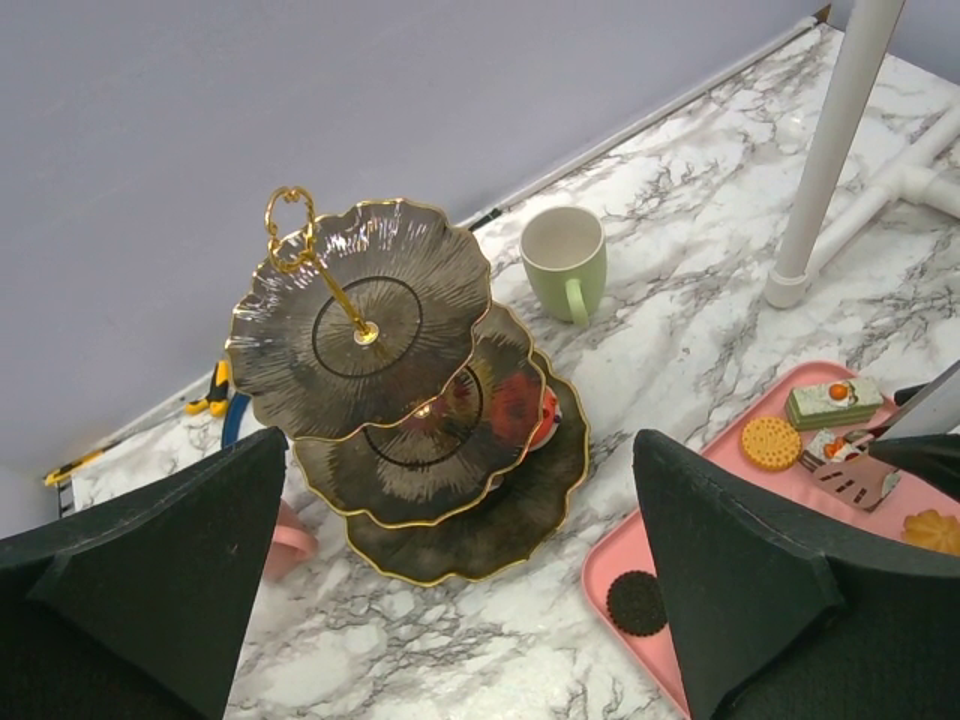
### Will moving the gripper forward by 130 mm undershoot the yellow pastry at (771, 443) at the fingertips? Reply YES or NO.
YES

### Toward the pink mug: must the yellow pastry shift left or right in the frame?
left

